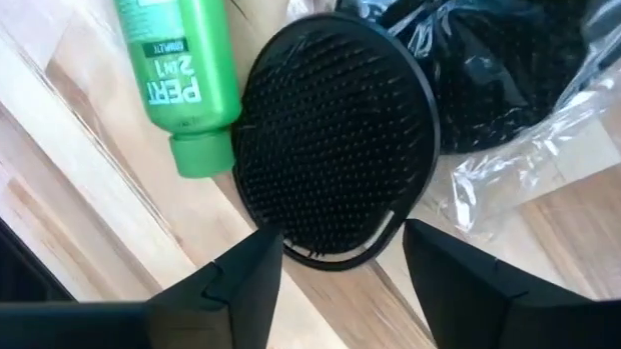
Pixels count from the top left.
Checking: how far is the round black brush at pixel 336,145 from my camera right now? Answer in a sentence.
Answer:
That's 10.5 centimetres.
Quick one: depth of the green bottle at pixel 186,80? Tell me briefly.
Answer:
About 10.6 centimetres from the camera.
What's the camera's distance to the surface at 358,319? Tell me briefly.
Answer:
Somewhere near 14.7 centimetres.
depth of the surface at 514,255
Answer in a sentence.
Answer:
Its depth is about 11.0 centimetres.
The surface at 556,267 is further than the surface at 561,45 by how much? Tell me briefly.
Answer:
Something like 2.7 centimetres.
